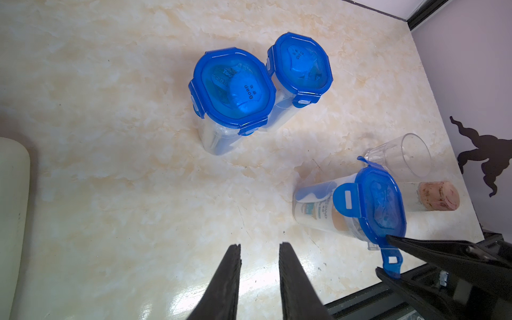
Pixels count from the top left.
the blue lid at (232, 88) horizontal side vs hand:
left
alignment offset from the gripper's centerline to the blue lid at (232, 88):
left 2.6 cm, up 6.2 cm
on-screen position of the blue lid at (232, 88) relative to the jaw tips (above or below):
above
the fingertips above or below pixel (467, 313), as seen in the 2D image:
above
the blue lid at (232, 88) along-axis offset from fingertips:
12.4 cm
